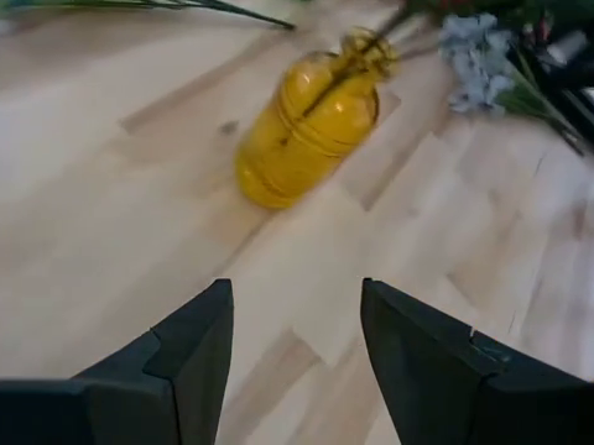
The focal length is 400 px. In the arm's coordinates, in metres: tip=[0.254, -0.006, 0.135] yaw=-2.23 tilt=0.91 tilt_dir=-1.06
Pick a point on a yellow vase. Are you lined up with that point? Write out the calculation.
Yellow vase: at (313, 125)
Where the gripper would land if it went straight down: (166, 363)
Error right in the image ≈ 0.048 m
Error up in the image ≈ 0.121 m
Image right, in the arm's axes = (cos(yaw), sin(yaw)) = (cos(-2.23), sin(-2.23)) = (-0.612, -0.790)
Image up, in the arm's axes = (-sin(yaw), cos(yaw)) = (0.790, -0.612)
Move = error right × image right + error up × image up = 0.048 × (-0.612, -0.790) + 0.121 × (0.790, -0.612) = (0.066, -0.112) m
New position = tip + move = (0.254, -0.006) + (0.066, -0.112) = (0.320, -0.118) m
Length of the move = √(0.066² + (-0.112)²) = 0.130 m
Lined up (within 0.02 m)? 0.130 ≥ 0.02, so no
